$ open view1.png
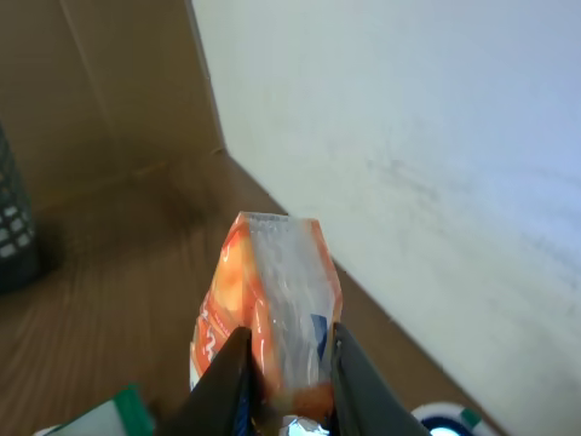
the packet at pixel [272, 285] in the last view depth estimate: 0.09 m.
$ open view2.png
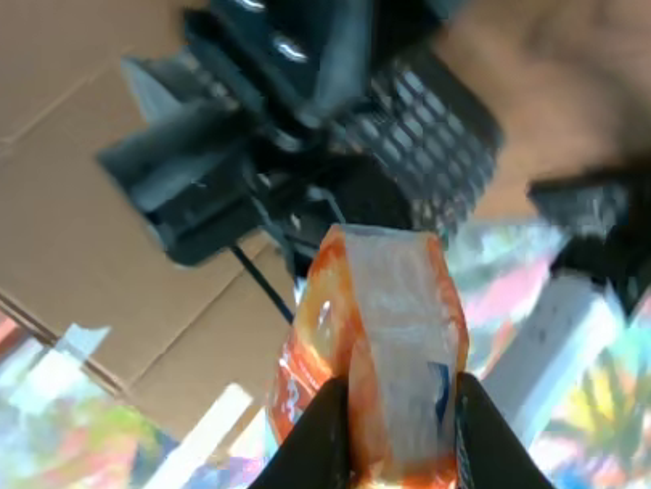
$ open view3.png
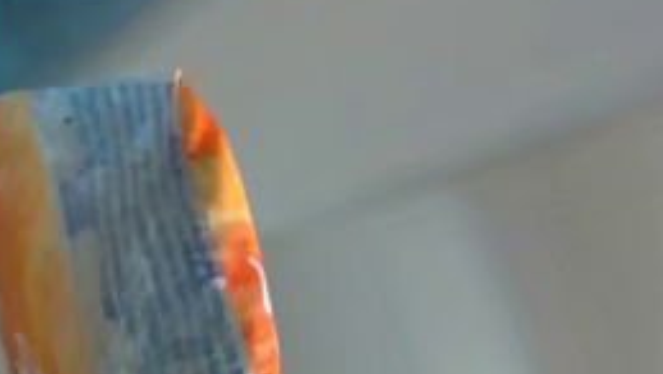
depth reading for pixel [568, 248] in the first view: 0.18 m.
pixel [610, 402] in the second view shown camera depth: 1.22 m.
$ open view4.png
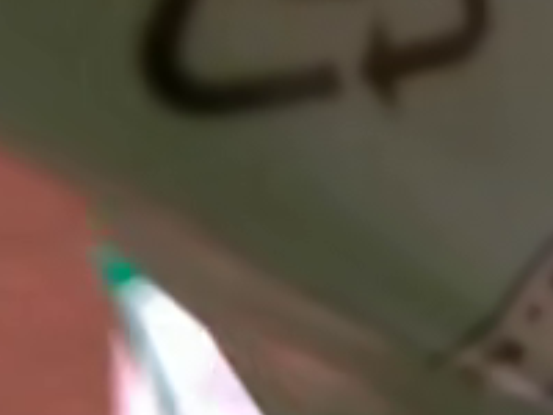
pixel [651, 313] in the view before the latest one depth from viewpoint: 1.02 m.
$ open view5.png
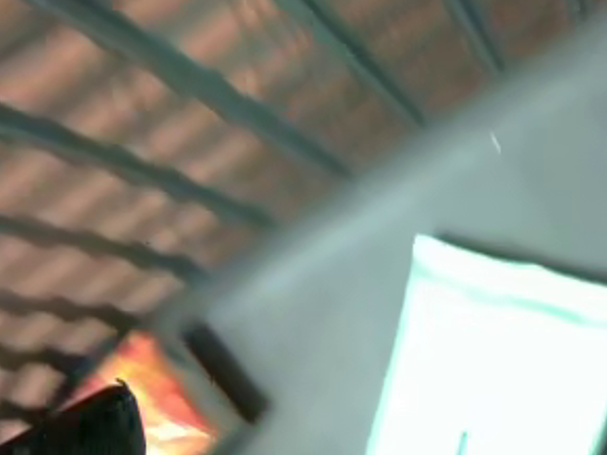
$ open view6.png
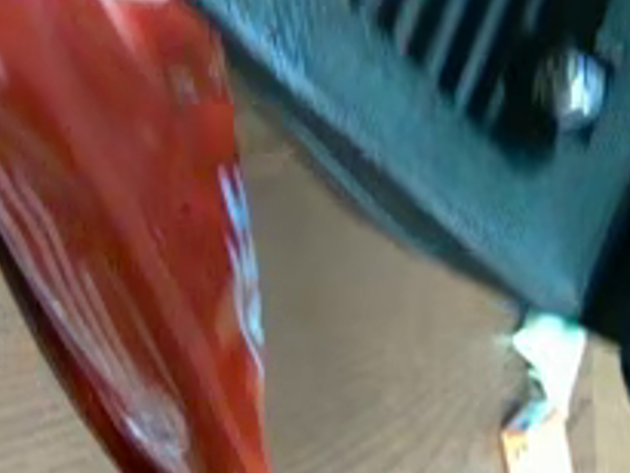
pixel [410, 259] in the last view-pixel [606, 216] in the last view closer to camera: Pixel [606, 216] in the last view.
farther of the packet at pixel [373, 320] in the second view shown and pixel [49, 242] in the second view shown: Pixel [49, 242] in the second view shown.
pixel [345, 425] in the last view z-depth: 0.50 m.
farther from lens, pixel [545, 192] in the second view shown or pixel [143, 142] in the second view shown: Pixel [545, 192] in the second view shown.
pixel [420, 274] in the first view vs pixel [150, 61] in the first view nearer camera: Pixel [420, 274] in the first view.
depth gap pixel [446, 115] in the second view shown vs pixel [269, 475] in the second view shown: 0.55 m.
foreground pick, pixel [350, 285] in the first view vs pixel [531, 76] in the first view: Pixel [531, 76] in the first view.
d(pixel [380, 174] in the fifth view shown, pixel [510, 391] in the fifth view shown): 0.10 m.
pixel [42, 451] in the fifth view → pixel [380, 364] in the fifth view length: 0.21 m.
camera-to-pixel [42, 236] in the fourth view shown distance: 0.36 m.
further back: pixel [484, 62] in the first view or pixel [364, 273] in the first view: Pixel [364, 273] in the first view.
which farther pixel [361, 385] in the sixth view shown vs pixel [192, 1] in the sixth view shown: Pixel [361, 385] in the sixth view shown.
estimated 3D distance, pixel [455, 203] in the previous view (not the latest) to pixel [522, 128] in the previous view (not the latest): 0.04 m.
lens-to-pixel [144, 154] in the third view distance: 0.10 m.
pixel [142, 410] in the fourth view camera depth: 0.33 m.
